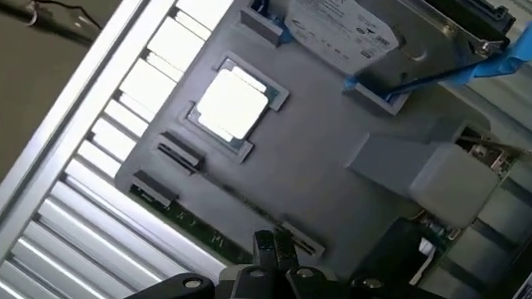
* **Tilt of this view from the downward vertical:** 4 deg
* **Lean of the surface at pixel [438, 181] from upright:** 86 deg
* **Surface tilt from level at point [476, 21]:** 4 deg
